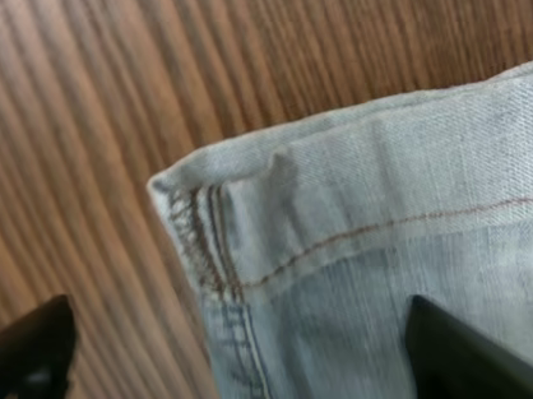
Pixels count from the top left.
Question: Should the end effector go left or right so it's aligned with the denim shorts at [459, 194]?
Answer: right

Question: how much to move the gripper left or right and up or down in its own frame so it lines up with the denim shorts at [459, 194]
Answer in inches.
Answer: 2.1 in right / 0.9 in up

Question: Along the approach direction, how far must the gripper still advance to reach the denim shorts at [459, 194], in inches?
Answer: 0.6 in

